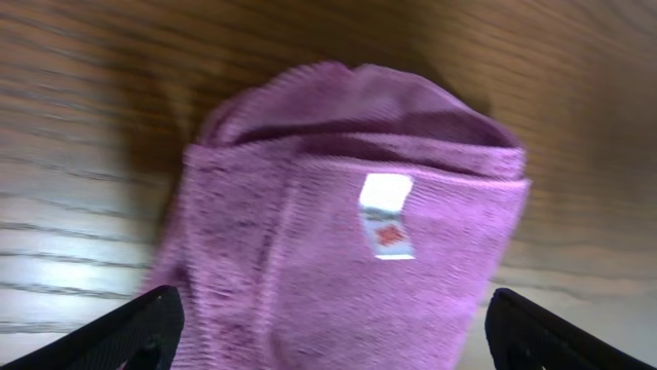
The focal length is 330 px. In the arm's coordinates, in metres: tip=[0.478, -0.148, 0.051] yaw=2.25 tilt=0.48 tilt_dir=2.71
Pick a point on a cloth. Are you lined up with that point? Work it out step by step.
Cloth: pixel (298, 303)
Spot straight below the gripper: (285, 250)
Gap right in the image ≈ 0.006 m
Gap up in the image ≈ -0.026 m
Image right, in the arm's axes = (cos(yaw), sin(yaw)) = (cos(2.25), sin(2.25)) = (-0.628, 0.778)
Image up, in the arm's axes = (-sin(yaw), cos(yaw)) = (-0.778, -0.628)
Move = gap right × image right + gap up × image up = 0.006 × (-0.628, 0.778) + (-0.026) × (-0.778, -0.628) = (0.016, 0.021) m
New position = tip + move = (0.478, -0.148) + (0.016, 0.021) = (0.494, -0.127) m
Length of the move = √(0.016² + 0.021²) = 0.026 m
Lined up (within 0.02 m)? 0.026 ≥ 0.02, so no
